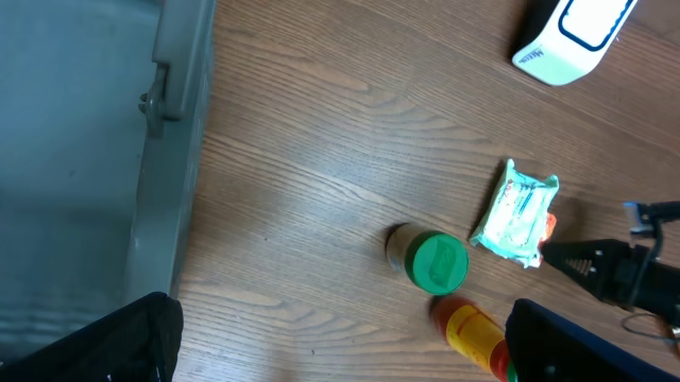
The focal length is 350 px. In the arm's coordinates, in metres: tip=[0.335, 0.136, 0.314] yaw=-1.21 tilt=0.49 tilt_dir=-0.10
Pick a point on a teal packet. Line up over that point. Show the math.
Teal packet: at (511, 228)
Going straight down, the gripper lands at: (277, 213)
Gap right in the image ≈ 0.294 m
Gap up in the image ≈ -0.020 m
Image right, in the arm's axes = (cos(yaw), sin(yaw)) = (cos(-1.21), sin(-1.21)) = (0.353, -0.936)
Image up, in the arm's axes = (-sin(yaw), cos(yaw)) = (0.936, 0.353)
Move = gap right * image right + gap up * image up = 0.294 * (0.353, -0.936) + (-0.020) * (0.936, 0.353) = (0.085, -0.282) m
New position = tip + move = (0.335, 0.136) + (0.085, -0.282) = (0.420, -0.146) m
Length of the move = sqrt(0.085^2 + (-0.282)^2) = 0.295 m
Lined up already (within 0.02 m)? 0.295 >= 0.02, so no
